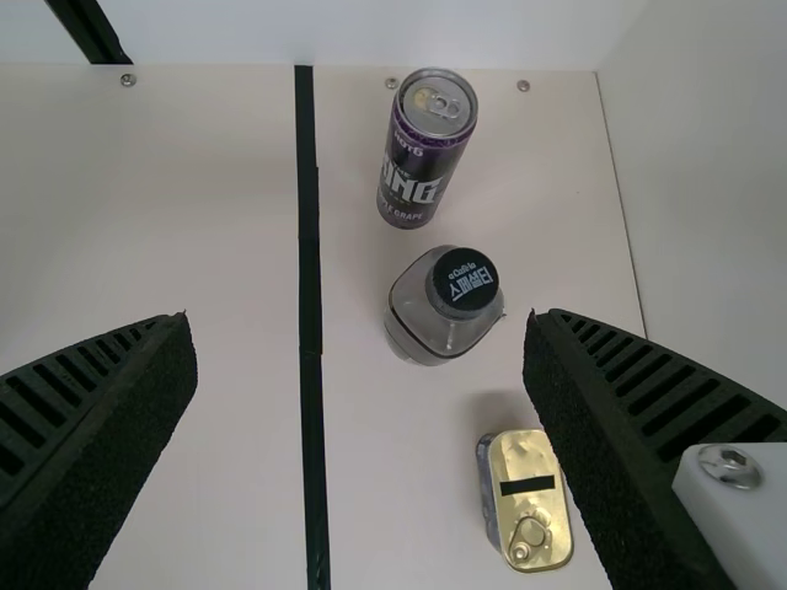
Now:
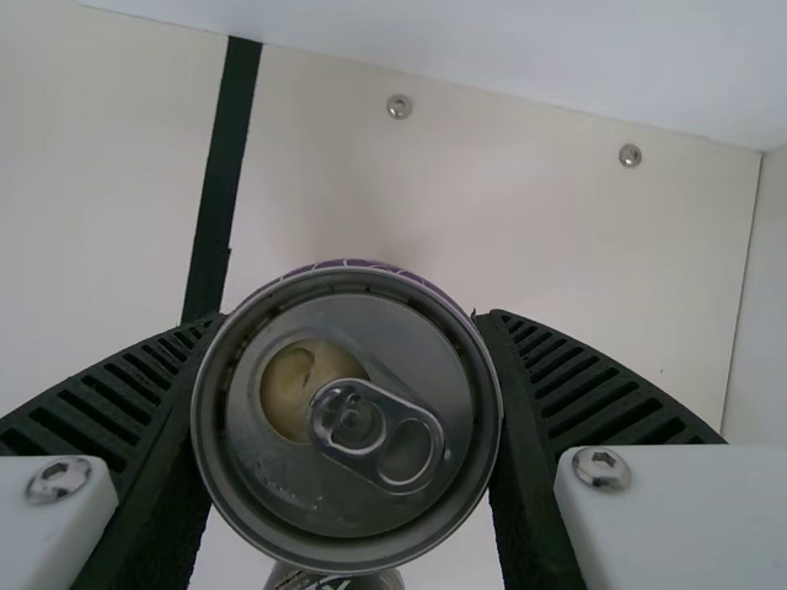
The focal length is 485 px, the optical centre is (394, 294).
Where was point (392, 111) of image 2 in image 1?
[389, 85]
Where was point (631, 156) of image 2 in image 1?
[524, 85]
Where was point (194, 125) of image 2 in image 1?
[286, 110]
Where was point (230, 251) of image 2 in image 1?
[318, 168]
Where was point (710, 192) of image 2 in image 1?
[573, 96]
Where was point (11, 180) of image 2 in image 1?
[192, 152]
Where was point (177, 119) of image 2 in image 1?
[276, 108]
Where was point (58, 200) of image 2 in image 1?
[219, 158]
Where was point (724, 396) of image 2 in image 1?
[619, 199]
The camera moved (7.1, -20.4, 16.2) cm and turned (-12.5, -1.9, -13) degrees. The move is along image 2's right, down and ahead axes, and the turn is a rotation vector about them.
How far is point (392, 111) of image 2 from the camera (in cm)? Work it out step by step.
In image 1: (389, 85)
Lens distortion: small
Without the rotation = (389, 85) rotated by (12.5, 1.9, 13) degrees = (472, -49)
Disparity in y = -49 − 111 = -160 px
Pixels from centre = -49 − 294 = -343 px
Depth = (focal length × move down − pixels from centre × move ahead) / disparity = (485 × (-20.4) − (-343) × 16.2) / (-160) = (-9894 − (-5556.6)) / (-160) = -4337.4 / (-160) = 27.1 cm
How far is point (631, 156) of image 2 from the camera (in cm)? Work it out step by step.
In image 1: (524, 85)
Lens distortion: small
Without the rotation = (524, 85) rotated by (12.5, 1.9, 13) degrees = (622, -15)
Disparity in y = -15 − 156 = -171 px
Pixels from centre = -15 − 294 = -309 px
Depth = (focal length × move down − pixels from centre × move ahead) / disparity = (485 × (-20.4) − (-309) × 16.2) / (-171) = (-9894 − (-5005.8)) / (-171) = -4888.2 / (-171) = 28.6 cm
